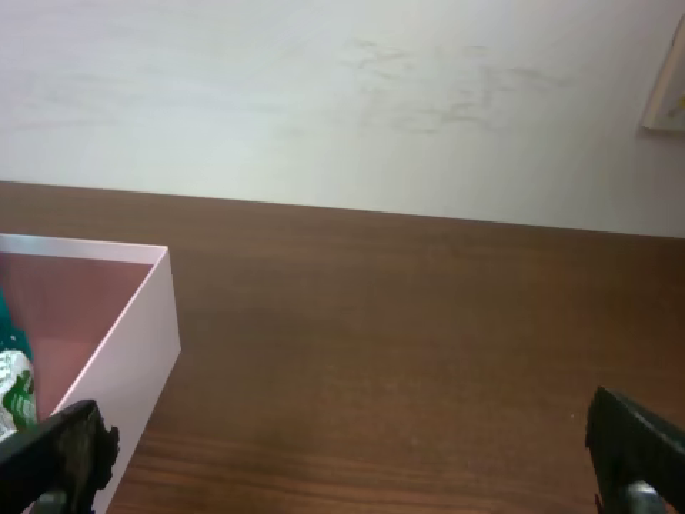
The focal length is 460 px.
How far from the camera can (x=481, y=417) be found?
0.326m

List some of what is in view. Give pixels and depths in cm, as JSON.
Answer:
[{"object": "container", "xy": [132, 344], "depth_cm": 26.0}]

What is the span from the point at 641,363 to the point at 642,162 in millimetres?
309

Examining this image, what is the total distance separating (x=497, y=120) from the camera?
0.572 m

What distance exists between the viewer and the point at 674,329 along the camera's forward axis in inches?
17.59

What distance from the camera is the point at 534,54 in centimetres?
53.5

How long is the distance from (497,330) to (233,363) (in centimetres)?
23.2

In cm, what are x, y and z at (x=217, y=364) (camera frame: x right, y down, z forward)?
(-9.5, 8.1, 34.7)

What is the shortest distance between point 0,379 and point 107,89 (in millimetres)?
415

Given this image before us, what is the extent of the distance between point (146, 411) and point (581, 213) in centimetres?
57.6

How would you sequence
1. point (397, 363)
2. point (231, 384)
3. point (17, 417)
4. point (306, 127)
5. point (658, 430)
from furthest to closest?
point (306, 127) → point (397, 363) → point (231, 384) → point (17, 417) → point (658, 430)

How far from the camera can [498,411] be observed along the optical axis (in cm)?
33.3

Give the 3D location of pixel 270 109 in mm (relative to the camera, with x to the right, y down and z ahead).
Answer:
(-90, -184, 573)

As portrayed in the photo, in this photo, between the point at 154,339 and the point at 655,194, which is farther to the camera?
the point at 655,194

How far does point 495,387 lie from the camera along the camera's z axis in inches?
13.91

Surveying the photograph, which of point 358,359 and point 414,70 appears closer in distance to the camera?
point 358,359

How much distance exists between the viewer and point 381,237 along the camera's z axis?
56.3 cm

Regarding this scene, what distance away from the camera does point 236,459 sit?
27.8 centimetres
